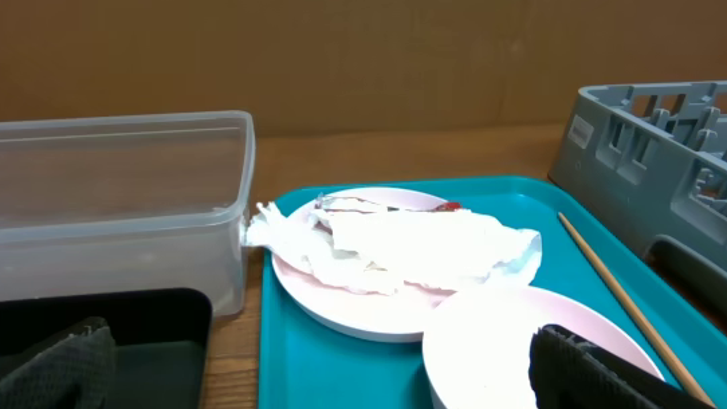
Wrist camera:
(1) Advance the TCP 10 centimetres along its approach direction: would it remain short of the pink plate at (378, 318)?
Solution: Yes.
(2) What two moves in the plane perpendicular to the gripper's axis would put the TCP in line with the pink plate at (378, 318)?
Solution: You'd move 3.9 centimetres to the right and 14.5 centimetres down.
